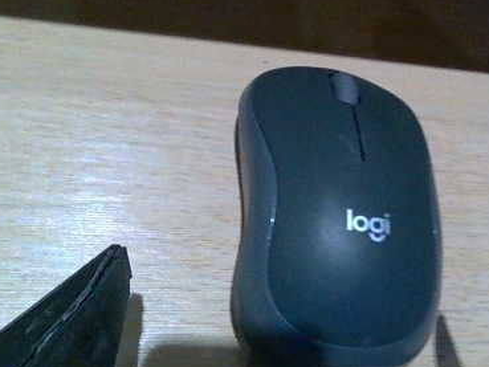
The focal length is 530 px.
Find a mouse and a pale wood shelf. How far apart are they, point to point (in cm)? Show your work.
Mouse: pixel (338, 223), depth ≈ 12.1 cm
Pale wood shelf: pixel (5, 129), depth ≈ 14.3 cm
Offset across the image ≈ 9.2 cm
Depth offset = 14.3 - 12.1 = 2.2 cm
Total distance = √(offset across the image² + depth offset²) = √(9.2² + 2.2²) = 9.5 cm
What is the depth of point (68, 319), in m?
0.078
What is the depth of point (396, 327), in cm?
11.7
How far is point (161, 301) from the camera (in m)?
0.133
